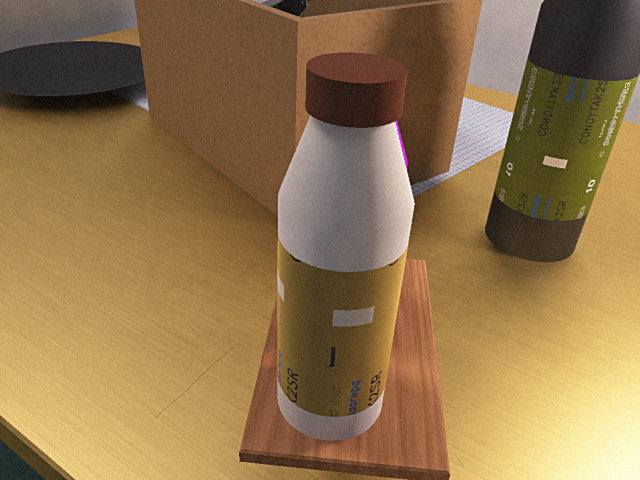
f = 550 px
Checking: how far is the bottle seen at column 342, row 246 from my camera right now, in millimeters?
173 mm
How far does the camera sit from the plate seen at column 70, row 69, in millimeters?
788 mm
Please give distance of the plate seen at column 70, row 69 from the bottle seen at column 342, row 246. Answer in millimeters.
754 mm
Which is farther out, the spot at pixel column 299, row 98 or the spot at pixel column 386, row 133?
the spot at pixel column 299, row 98
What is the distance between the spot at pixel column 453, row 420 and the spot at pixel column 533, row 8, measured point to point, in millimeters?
872 mm
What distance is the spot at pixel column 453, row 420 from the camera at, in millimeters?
318 mm
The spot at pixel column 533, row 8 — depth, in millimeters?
965 mm
